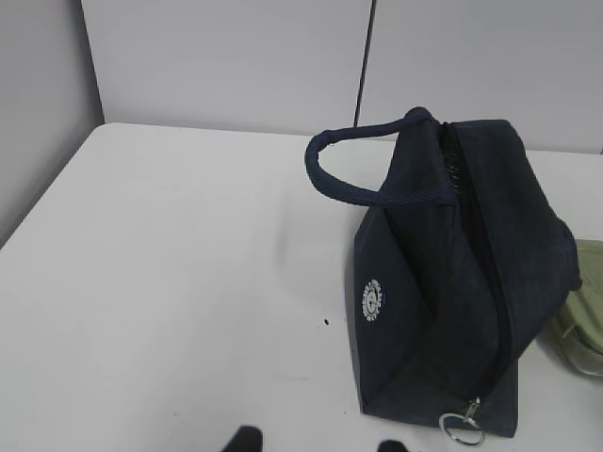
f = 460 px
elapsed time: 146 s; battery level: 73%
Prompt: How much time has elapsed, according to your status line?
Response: 146 seconds

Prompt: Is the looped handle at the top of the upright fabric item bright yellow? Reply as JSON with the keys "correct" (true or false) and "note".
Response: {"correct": false, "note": "The looped handle is dark navy blue, not bright yellow."}

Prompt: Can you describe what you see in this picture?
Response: A dark navy fabric bag with a looped handle and a round pale emblem stands on a white surface, with part of a green item at the right edge.

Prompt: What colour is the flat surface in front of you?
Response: The flat surface is white.

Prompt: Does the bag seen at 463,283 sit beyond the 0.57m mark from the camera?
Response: No.

